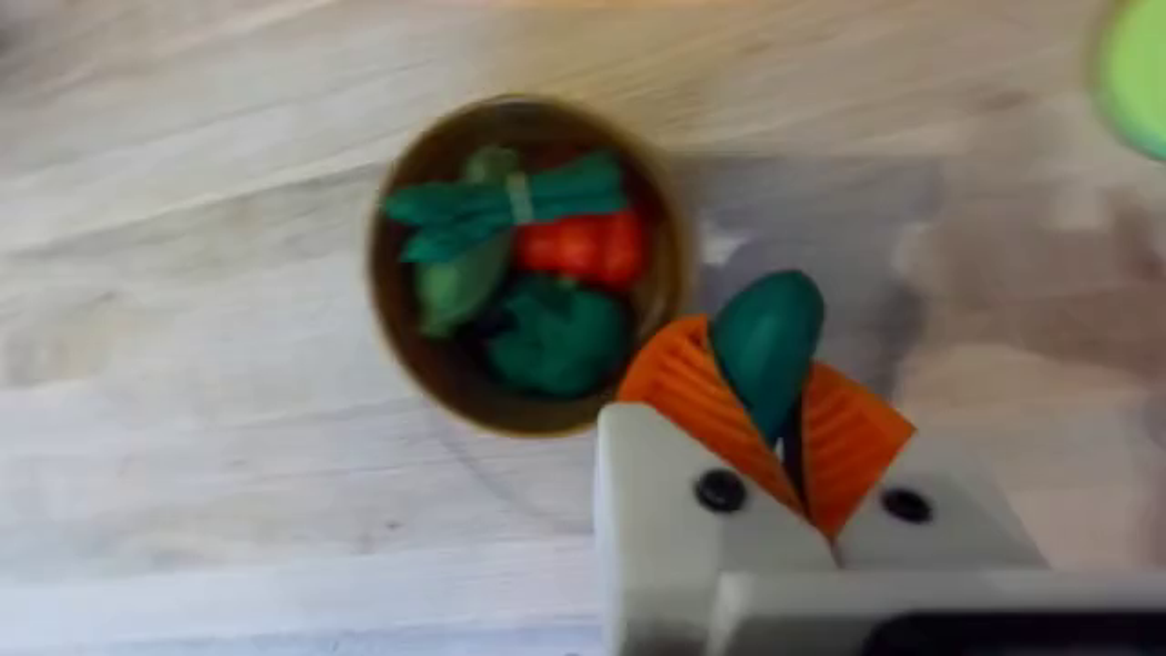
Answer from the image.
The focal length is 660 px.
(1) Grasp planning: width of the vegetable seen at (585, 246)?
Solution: Something like 1.1 in.
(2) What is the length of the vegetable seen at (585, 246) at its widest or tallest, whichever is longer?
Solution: My estimate is 2.3 in.
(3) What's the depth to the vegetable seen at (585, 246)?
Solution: It's about 11.5 in away.
